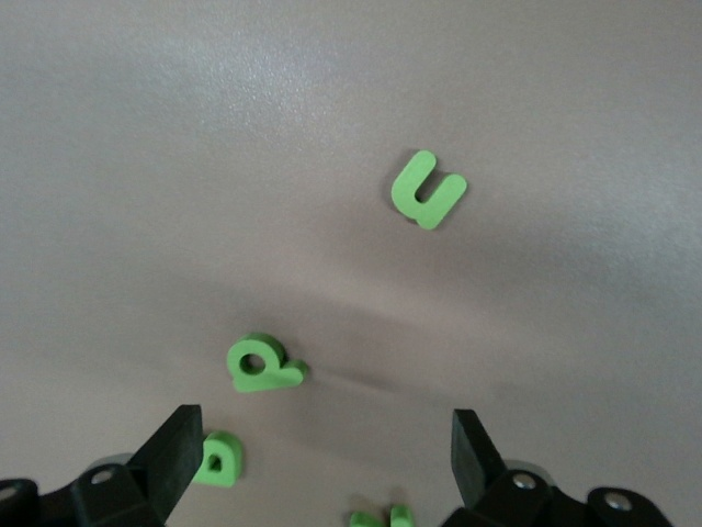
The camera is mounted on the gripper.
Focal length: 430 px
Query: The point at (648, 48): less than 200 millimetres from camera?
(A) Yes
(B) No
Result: (A)
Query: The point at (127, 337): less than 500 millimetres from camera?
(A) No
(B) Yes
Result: (B)
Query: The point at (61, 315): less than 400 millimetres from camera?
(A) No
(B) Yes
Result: (B)
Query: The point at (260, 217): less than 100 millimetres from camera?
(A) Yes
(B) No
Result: (B)
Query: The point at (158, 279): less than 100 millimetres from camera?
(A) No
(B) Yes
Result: (A)
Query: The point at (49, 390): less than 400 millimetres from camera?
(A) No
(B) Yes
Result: (B)
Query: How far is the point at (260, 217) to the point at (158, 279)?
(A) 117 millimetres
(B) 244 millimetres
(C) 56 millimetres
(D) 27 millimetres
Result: (C)
